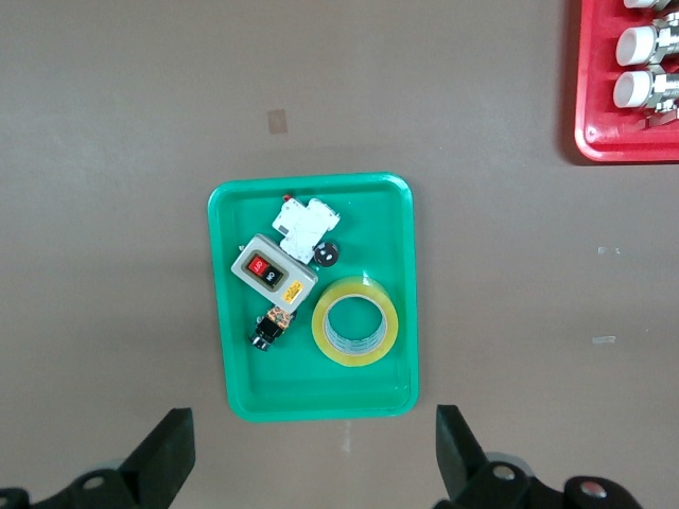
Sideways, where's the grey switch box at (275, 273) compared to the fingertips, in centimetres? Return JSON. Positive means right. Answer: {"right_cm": -7.4}
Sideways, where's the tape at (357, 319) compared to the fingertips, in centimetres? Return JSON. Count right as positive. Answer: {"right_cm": 2.9}
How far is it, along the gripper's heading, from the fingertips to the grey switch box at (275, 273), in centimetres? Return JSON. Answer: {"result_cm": 35.1}
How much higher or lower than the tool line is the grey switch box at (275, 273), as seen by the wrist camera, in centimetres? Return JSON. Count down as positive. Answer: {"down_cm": -1.4}
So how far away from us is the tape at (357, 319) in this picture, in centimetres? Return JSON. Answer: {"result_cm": 57.3}
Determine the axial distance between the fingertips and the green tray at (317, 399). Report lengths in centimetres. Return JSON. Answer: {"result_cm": 40.7}
